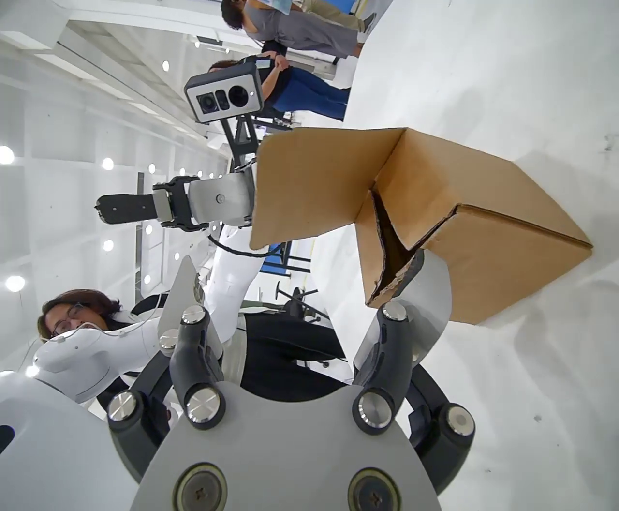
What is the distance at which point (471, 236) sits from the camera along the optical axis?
0.095 metres

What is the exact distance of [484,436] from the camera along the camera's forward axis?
12.7 centimetres

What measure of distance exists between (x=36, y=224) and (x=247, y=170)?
3672 millimetres

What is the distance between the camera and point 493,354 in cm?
13.4

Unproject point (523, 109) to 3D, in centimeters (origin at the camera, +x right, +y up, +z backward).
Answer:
(15.1, 9.2, -13.5)

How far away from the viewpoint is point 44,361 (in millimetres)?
372

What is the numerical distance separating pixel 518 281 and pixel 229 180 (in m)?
0.209

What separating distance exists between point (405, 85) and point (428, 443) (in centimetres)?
39.0

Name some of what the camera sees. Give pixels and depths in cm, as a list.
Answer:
- carton (484, 228): 9.1 cm

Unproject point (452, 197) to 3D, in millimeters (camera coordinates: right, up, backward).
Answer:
(64, 21, -91)

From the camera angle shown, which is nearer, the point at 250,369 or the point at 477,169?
the point at 477,169

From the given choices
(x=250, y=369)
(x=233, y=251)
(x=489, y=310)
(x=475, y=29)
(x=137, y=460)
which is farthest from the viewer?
(x=250, y=369)

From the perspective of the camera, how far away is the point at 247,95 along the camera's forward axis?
0.665ft

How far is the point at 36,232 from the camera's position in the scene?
2473mm

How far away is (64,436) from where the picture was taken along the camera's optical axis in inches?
10.42

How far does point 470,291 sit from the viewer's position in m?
0.124

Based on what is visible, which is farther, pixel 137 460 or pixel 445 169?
pixel 445 169

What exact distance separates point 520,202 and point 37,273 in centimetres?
396.5
